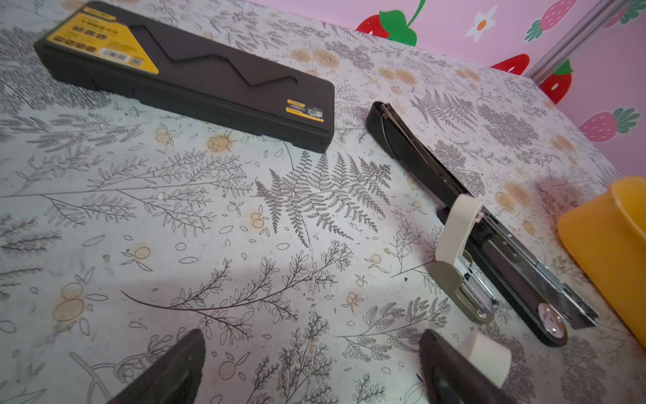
**To drag a selection box from the center of the long black stapler at (539, 296) to the center of the yellow label at (104, 39) in top-origin pixel coordinates, would the y displacement be negative or positive?**
negative

**In a mirror-image copy of this picture, where would the long black stapler at (539, 296) be relative to the yellow label at (104, 39): left or right?**
left

**If I tell the robot to shift its gripper leftward in the camera frame, will that help it reach the long black stapler at (539, 296)?**
no

